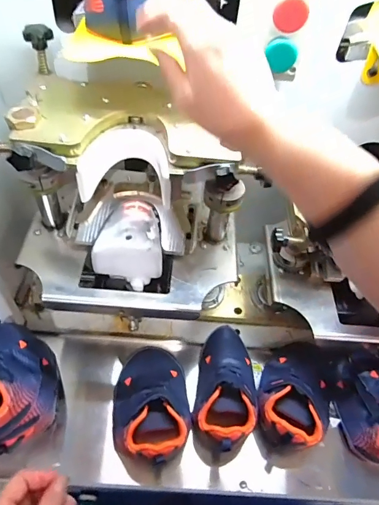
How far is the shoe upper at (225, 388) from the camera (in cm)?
59.5
